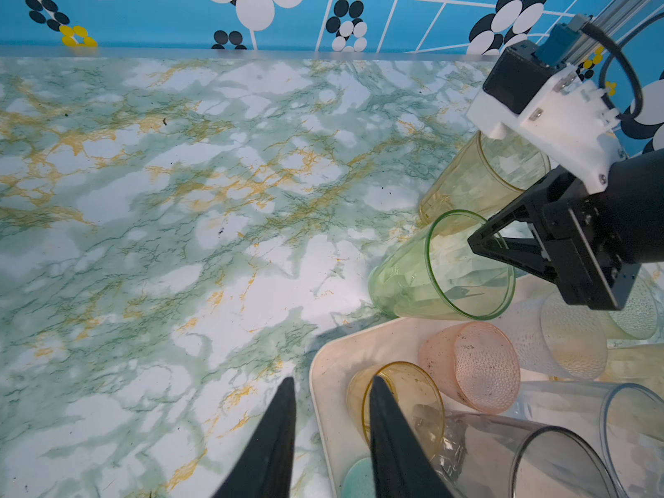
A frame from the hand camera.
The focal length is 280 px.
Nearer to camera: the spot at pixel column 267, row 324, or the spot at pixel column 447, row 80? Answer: the spot at pixel column 267, row 324
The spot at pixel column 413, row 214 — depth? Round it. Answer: 39 cm
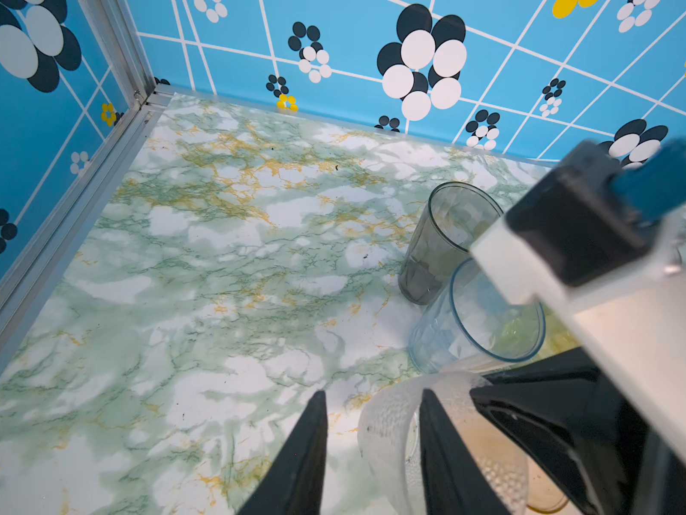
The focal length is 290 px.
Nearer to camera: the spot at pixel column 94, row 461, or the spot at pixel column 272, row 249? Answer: the spot at pixel column 94, row 461
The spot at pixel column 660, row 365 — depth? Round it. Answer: 7 cm
